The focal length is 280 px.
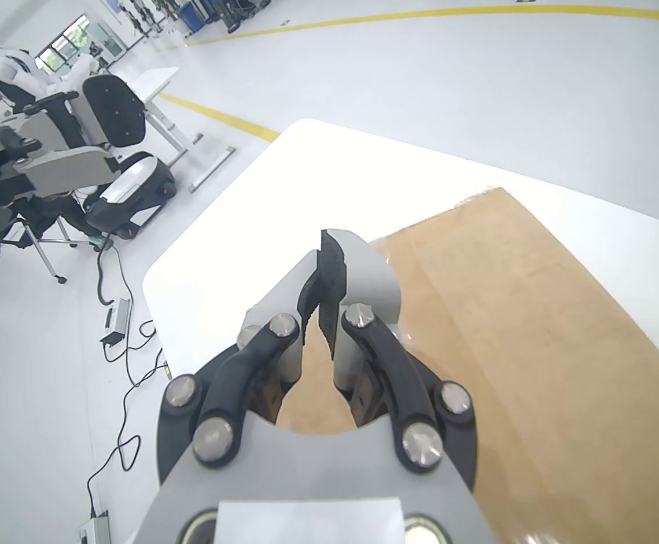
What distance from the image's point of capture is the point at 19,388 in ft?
5.864

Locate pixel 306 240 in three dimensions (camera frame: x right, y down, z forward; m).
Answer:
(-0.046, -0.054, 0.493)

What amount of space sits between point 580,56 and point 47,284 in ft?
13.548

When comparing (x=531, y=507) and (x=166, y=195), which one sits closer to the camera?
(x=531, y=507)

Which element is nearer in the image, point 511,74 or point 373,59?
point 511,74

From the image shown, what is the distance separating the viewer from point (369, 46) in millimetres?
1923

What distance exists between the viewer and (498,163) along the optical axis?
42.26 inches

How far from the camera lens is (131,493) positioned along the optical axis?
3.570 ft

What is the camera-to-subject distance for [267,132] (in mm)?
1941

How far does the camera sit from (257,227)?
1.861ft

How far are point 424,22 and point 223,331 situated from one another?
2423mm

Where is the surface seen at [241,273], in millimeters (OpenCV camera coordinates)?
(-173, 5, 526)

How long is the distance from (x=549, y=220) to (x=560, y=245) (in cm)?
21.1

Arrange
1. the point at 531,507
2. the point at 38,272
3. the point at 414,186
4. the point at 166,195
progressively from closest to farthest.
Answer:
the point at 531,507 → the point at 414,186 → the point at 166,195 → the point at 38,272

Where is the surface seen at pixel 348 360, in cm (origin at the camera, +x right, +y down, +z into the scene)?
(0.5, 2.8, 8.9)

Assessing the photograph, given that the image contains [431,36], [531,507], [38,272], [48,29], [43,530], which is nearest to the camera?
[531,507]

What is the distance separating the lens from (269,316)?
0.300ft

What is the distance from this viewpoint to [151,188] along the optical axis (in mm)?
1934

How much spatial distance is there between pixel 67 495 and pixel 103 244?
1691 mm

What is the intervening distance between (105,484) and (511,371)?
5.639ft

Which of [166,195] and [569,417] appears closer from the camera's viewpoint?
[569,417]

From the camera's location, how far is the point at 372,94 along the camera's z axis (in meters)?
1.633

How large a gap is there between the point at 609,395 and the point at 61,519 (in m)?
2.044
